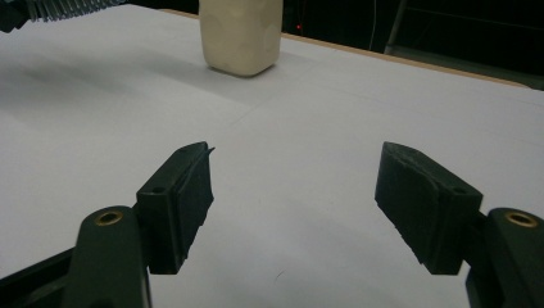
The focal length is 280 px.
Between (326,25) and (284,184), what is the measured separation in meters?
1.795

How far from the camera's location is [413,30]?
1.520 metres

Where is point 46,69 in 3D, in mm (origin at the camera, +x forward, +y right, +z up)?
(330, -268, 100)

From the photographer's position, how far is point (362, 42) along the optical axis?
1.631 meters

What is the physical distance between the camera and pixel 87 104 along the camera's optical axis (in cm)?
27.1

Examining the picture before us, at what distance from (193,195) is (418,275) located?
0.435 feet

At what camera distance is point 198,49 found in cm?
41.9

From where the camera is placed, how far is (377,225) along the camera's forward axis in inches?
6.82

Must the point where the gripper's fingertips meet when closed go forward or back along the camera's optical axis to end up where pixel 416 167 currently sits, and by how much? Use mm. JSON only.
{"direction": "back", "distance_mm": 31}

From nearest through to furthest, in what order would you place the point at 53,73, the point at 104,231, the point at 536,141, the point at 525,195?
the point at 104,231
the point at 525,195
the point at 536,141
the point at 53,73

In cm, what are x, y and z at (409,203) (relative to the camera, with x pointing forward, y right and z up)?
(8.3, 4.1, -1.5)

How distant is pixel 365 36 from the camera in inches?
62.99

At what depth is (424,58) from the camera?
58.79 inches

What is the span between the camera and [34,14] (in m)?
0.250

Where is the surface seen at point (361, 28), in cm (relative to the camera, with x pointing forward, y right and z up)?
(159.3, 51.5, 71.7)

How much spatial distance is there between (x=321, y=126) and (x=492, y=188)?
0.459 feet

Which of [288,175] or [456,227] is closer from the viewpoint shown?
[456,227]

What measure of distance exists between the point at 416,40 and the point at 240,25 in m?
1.579

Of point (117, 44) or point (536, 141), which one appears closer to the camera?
point (536, 141)

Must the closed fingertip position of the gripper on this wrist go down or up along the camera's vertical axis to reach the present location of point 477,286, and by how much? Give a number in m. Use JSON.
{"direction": "down", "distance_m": 0.025}

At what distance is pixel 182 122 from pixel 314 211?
0.485 feet

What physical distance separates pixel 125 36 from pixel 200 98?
261mm

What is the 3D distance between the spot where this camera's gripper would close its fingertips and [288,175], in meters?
0.094

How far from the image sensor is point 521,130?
276mm

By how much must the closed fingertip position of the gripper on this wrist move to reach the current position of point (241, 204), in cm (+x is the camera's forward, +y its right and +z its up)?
(6.8, -2.8, -2.6)

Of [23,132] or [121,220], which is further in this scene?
[23,132]

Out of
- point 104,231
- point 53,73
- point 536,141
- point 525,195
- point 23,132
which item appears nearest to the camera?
point 104,231
